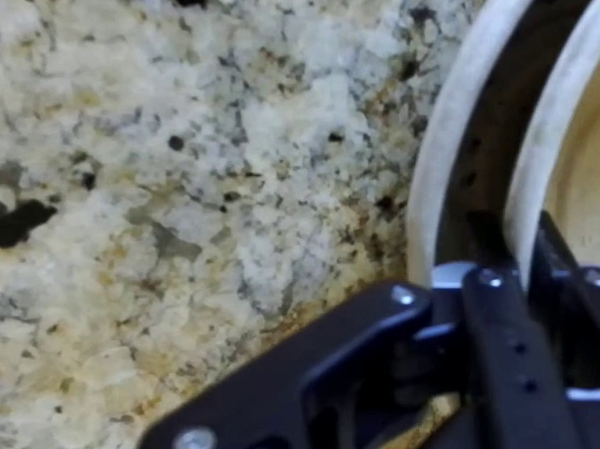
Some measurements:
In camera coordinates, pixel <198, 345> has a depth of 9 inches.
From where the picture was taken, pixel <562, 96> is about 5 inches away.
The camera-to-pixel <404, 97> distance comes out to 8 inches.
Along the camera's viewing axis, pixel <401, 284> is 5 inches out.
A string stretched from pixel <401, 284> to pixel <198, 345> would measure 4 inches.
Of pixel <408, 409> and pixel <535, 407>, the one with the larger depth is pixel <408, 409>.
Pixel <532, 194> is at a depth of 5 inches.
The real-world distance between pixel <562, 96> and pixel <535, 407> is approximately 3 inches.
